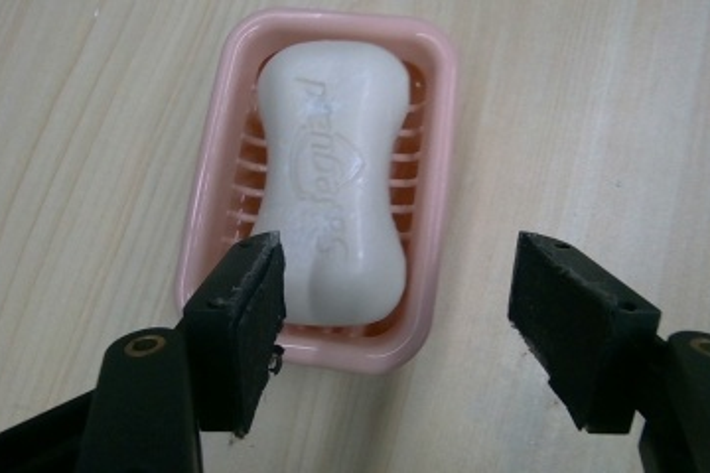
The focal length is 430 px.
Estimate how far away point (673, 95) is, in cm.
17.3
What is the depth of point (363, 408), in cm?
16.1
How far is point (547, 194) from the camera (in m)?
0.17
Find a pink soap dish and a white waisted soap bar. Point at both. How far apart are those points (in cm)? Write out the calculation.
Pink soap dish: pixel (371, 349), depth ≈ 13.4 cm
White waisted soap bar: pixel (334, 87), depth ≈ 13.0 cm
Offset across the image ≈ 8.2 cm
Depth offset = 13.4 - 13.0 = 0.4 cm
Straight-line distance = sqrt(offset across the image^2 + depth offset^2) = sqrt(8.2^2 + 0.4^2) = 8.2 cm
